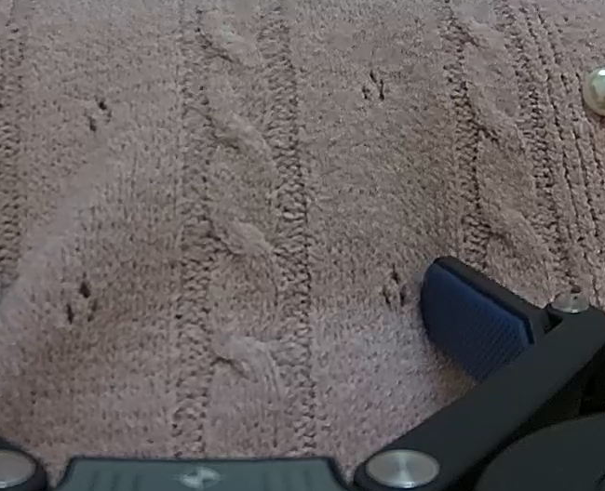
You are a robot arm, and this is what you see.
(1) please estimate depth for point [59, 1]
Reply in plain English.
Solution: I'd estimate 17.9 cm.
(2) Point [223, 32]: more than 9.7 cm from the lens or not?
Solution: Yes.
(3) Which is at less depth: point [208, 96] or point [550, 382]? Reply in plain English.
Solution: Point [550, 382], by the look of it.
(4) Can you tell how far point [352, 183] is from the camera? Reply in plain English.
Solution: That's 15.8 cm.
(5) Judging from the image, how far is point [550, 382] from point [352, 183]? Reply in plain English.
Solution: I'd say 8.6 cm.
